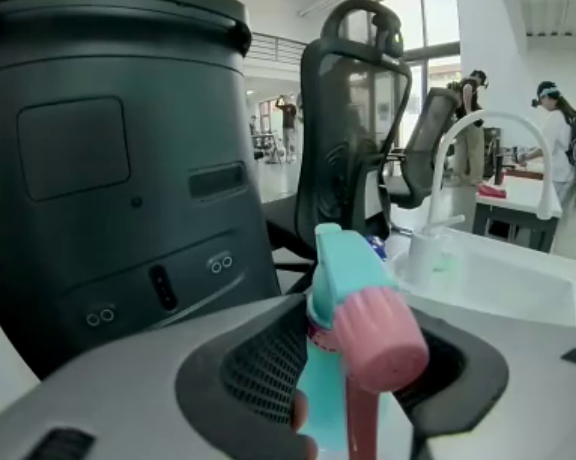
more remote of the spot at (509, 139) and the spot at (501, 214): the spot at (509, 139)
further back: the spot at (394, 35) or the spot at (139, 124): the spot at (394, 35)
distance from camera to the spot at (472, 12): 208.2 cm
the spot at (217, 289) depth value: 46.7 cm
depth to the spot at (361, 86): 53.1 cm
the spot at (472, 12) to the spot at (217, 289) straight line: 556.2 cm
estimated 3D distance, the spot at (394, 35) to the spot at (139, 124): 67.4 cm
